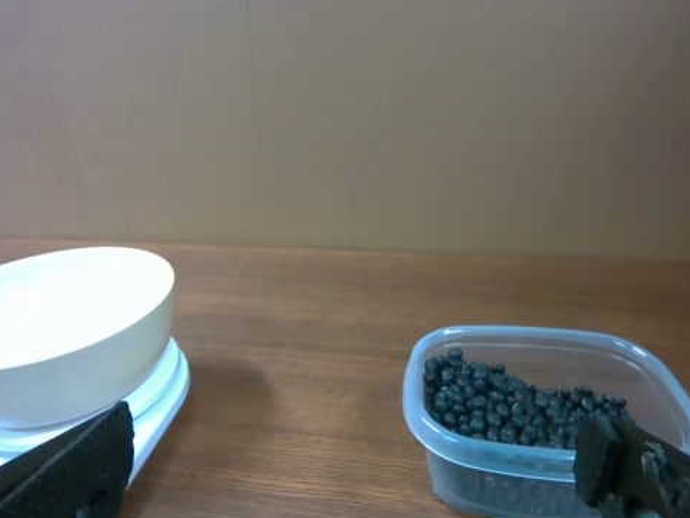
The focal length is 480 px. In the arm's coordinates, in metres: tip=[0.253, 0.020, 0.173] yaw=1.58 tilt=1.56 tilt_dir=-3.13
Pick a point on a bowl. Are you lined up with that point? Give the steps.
Bowl: pixel (45, 329)
Going straight down, the gripper lands: below the image
Error right in the image ≈ -0.260 m
Error up in the image ≈ 0.245 m
Image right, in the arm's axes = (cos(yaw), sin(yaw)) = (cos(1.58), sin(1.58)) = (-0.009, 1.000)
Image up, in the arm's axes = (-sin(yaw), cos(yaw)) = (-1.000, -0.009)
Move = error right × image right + error up × image up = -0.260 × (-0.009, 1.000) + 0.245 × (-1.000, -0.009) = (-0.243, -0.262) m
New position = tip + move = (0.253, 0.020) + (-0.243, -0.262) = (0.010, -0.242) m
Distance to move = √((-0.243)² + (-0.262)²) = 0.357 m
Lined up (within 0.02 m)? 0.357 ≥ 0.02, so no
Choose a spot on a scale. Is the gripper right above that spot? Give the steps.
Scale: pixel (161, 397)
Going straight down, the gripper lands: below the image
Error right in the image ≈ -0.149 m
Error up in the image ≈ 0.193 m
Image right, in the arm's axes = (cos(yaw), sin(yaw)) = (cos(1.58), sin(1.58)) = (-0.009, 1.000)
Image up, in the arm's axes = (-sin(yaw), cos(yaw)) = (-1.000, -0.009)
Move = error right × image right + error up × image up = -0.149 × (-0.009, 1.000) + 0.193 × (-1.000, -0.009) = (-0.192, -0.151) m
New position = tip + move = (0.253, 0.020) + (-0.192, -0.151) = (0.061, -0.131) m
Distance to move = √((-0.192)² + (-0.151)²) = 0.244 m
Lined up (within 0.02 m)? 0.244 ≥ 0.02, so no
